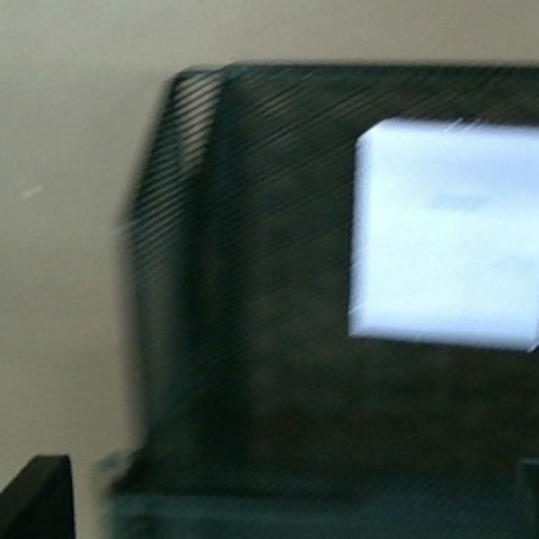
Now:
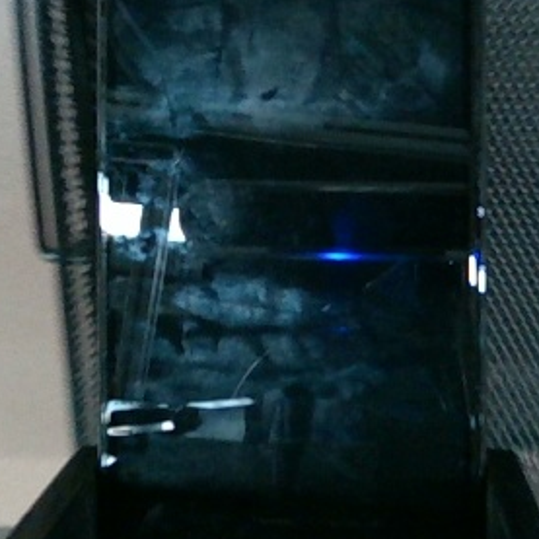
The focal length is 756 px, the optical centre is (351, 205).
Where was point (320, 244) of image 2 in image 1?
out of view
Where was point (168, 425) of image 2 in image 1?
out of view
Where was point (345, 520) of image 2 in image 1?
out of view
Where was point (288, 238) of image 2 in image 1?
out of view
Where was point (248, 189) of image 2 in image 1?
out of view
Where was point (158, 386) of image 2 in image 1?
out of view
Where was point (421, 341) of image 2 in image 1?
out of view
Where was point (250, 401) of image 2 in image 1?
out of view
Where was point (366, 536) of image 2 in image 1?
out of view
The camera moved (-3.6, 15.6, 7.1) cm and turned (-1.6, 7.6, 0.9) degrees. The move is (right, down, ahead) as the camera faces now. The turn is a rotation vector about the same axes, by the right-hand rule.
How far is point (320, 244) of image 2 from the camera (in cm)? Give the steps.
Same point in image 1: out of view, so can't triangulate
Estimated depth ≈ 13.8 cm
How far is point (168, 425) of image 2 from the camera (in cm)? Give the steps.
Same point in image 1: out of view, so can't triangulate
Estimated depth ≈ 14.0 cm
